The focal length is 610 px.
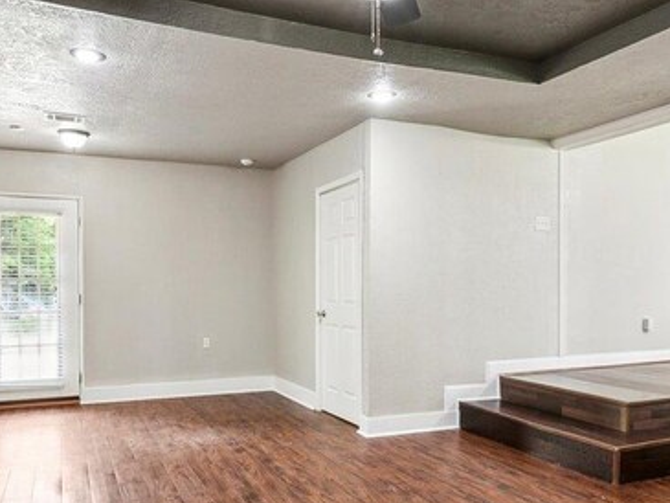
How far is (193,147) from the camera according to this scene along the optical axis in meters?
6.12

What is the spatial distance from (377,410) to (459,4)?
3.01 m

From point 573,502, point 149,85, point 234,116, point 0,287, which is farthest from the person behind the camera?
point 0,287

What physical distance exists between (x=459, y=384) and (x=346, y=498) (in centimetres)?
208

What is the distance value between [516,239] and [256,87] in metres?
2.70

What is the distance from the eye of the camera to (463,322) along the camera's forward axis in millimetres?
5246

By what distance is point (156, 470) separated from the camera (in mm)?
3936

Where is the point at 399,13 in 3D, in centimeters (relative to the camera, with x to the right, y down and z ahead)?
(29, -108, 290)

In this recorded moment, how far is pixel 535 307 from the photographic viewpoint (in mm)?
5555

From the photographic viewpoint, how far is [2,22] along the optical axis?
3240 mm

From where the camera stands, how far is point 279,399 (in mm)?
6510

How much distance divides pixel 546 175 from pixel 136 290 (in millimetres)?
4326

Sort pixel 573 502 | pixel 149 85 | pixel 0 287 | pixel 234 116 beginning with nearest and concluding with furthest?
pixel 573 502
pixel 149 85
pixel 234 116
pixel 0 287

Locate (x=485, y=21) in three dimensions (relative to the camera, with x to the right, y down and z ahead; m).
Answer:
(0.87, -1.32, 3.65)

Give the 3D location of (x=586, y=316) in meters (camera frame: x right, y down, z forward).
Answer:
(2.39, 0.63, 5.79)

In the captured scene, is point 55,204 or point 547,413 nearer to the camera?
point 547,413

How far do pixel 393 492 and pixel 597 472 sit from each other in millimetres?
1292

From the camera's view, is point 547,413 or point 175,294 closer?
point 547,413

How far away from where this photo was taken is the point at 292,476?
381 centimetres

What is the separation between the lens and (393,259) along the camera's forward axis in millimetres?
5033

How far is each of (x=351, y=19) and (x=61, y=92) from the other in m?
2.15

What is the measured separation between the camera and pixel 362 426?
193 inches

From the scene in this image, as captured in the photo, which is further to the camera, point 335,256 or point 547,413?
point 335,256
